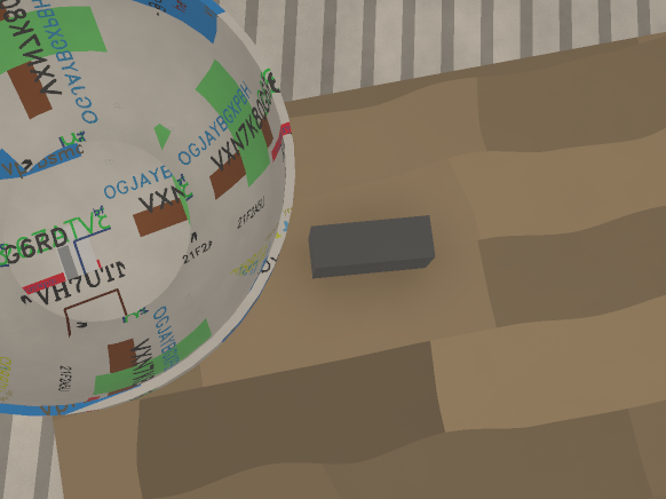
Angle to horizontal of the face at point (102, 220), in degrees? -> approx. 0 deg
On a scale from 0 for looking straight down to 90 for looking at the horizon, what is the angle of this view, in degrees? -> approx. 13 deg
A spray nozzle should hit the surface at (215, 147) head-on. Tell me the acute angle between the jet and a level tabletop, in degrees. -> approx. 33 deg
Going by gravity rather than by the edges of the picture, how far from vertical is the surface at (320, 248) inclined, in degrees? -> approx. 90 deg
